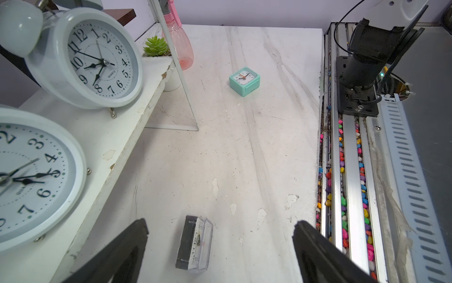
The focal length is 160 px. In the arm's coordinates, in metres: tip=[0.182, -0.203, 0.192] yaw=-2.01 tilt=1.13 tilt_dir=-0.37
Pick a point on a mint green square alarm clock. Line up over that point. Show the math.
Mint green square alarm clock: pixel (244, 80)
Spot straight below the gripper: (240, 253)
Error right in the image ~ 0.038 m
Error up in the image ~ 0.348 m
Image right, in the arm's axes = (cos(yaw), sin(yaw)) = (cos(-2.01), sin(-2.01)) = (-0.425, -0.905)
Image up, in the arm's axes = (-sin(yaw), cos(yaw)) = (0.905, -0.425)
Move = error right * image right + error up * image up = 0.038 * (-0.425, -0.905) + 0.348 * (0.905, -0.425) = (0.299, -0.182) m
New position = tip + move = (0.182, -0.203) + (0.299, -0.182) = (0.481, -0.385) m
Distance to move = sqrt(0.299**2 + (-0.182)**2) = 0.350 m
Lined up before moving (within 0.02 m)? 0.350 >= 0.02, so no
